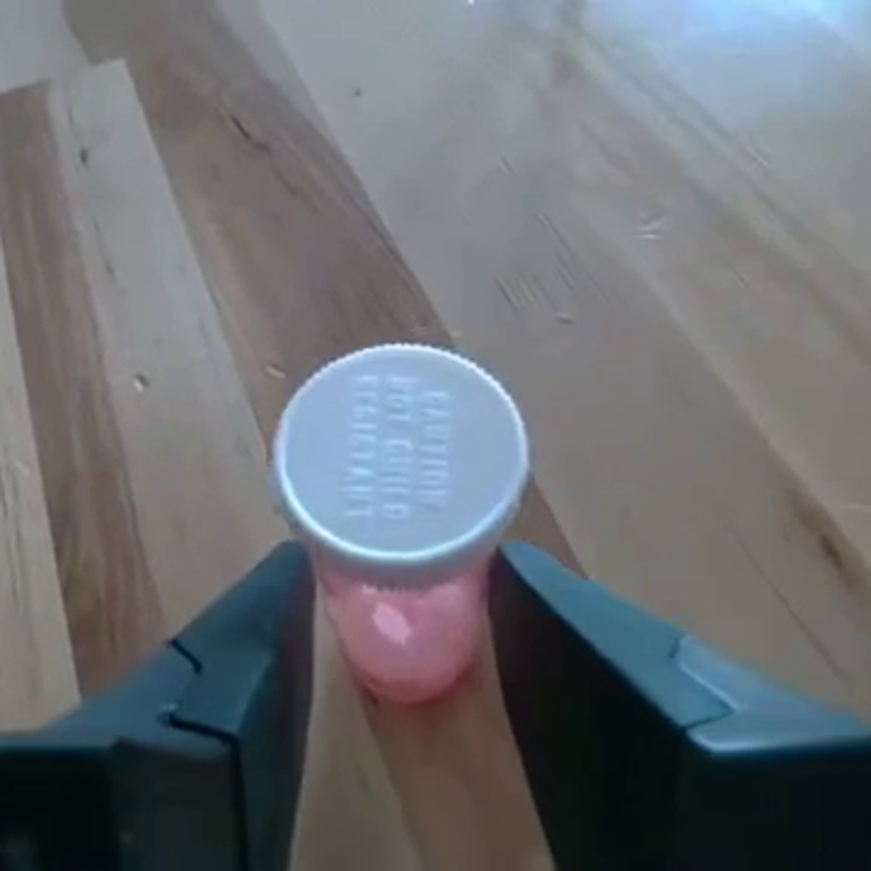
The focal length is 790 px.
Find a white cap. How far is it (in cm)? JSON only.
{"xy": [402, 439], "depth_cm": 8.3}
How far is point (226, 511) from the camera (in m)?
0.149
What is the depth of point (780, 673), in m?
0.124
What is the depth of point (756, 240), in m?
0.172
